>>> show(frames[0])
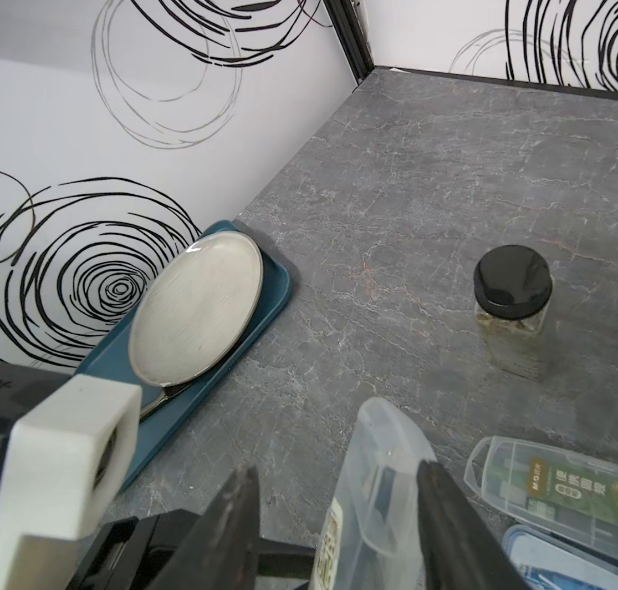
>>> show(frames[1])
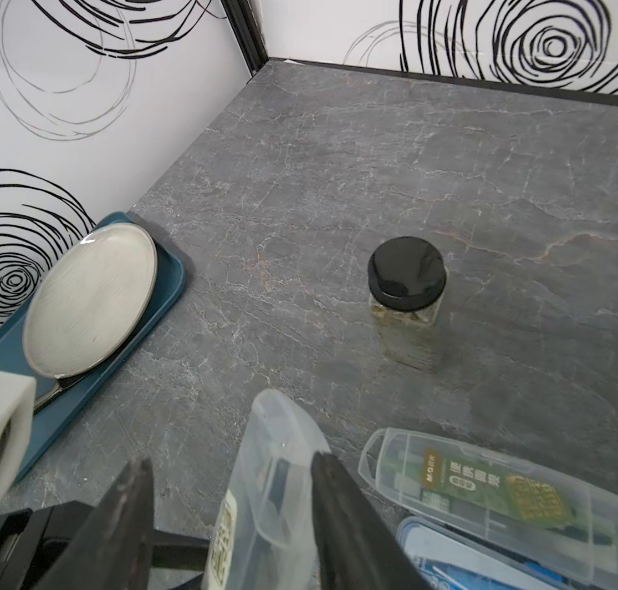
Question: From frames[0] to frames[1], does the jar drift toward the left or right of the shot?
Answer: Left.

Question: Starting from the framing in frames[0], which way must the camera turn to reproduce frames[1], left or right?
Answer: Right.

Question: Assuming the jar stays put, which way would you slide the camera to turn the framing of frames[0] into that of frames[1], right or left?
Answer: Right.

